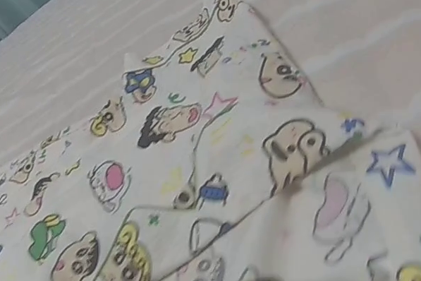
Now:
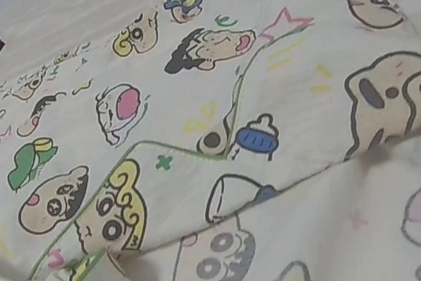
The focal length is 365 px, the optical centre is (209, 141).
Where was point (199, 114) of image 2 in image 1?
[171, 178]
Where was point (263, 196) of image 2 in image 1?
[224, 230]
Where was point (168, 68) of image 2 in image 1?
[140, 143]
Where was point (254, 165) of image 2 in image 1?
[215, 210]
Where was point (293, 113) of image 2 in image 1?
[233, 170]
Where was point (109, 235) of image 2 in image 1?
[127, 277]
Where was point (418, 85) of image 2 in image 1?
[306, 141]
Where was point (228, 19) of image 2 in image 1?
[178, 96]
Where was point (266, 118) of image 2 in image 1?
[216, 177]
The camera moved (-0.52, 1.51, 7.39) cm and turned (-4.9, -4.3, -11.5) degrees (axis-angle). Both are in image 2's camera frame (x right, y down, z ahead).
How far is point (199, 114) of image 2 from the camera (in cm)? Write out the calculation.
Same point in image 1: (171, 178)
Lens distortion: small
With the camera's turn undone = (171, 178) rotated by (4.9, 4.3, 11.5) degrees = (195, 141)
Disparity in y = 141 - 114 = 27 px
Pixels from centre = 141 - 141 = 0 px
Depth = (focal length · move down - pixels from centre · move ahead) / disparity = (365 · 1.51 - 0 · 7.39) / 27 = (551.15 - 0) / 27 = 551.15 / 27 = 20.4 cm
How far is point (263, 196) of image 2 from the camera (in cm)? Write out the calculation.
Same point in image 1: (224, 230)
Lens distortion: small
With the camera's turn undone = (224, 230) rotated by (4.9, 4.3, 11.5) degrees = (236, 202)
Disparity in x = 236 - 263 = -27 px
Pixels from centre = 236 - 209 = 27 px
Depth = (focal length · move right - pixels from centre · move ahead) / disparity = (365 · (-0.52) - 27 · 7.39) / (-27) = (-189.8 - 199.53) / (-27) = -389.33 / (-27) = 14.4 cm
